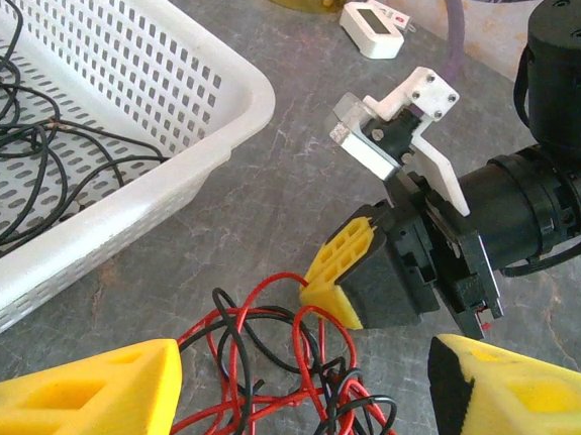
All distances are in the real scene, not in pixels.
pixel 116,178 / pixel 209,216 distance - 0.072 m
pixel 322,382 to pixel 288,186 straight line - 0.165 m
pixel 426,277 camera depth - 0.215 m
pixel 288,186 farther than pixel 337,348 by - 0.071 m
line length pixel 227,44 to pixel 337,348 - 0.339 m
